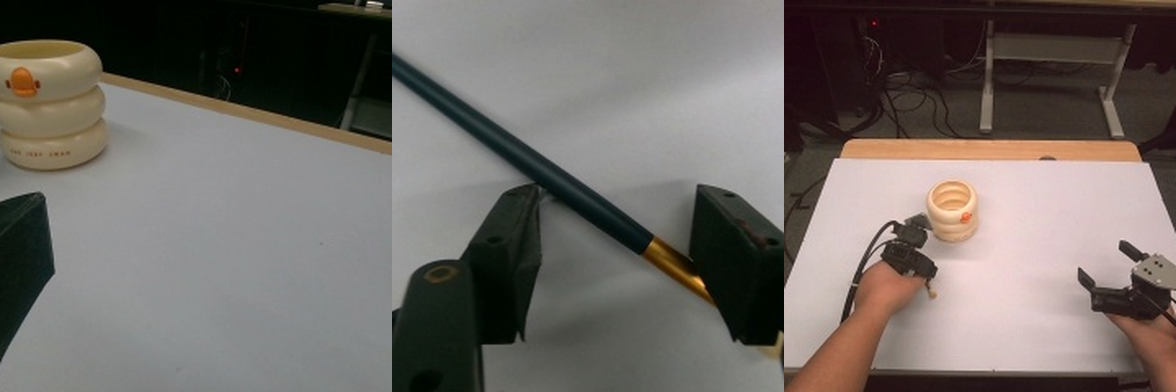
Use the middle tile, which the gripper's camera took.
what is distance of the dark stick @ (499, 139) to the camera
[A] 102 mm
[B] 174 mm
A
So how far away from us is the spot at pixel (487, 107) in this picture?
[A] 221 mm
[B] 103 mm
B
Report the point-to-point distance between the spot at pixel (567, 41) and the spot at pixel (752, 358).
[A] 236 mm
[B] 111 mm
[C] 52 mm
B
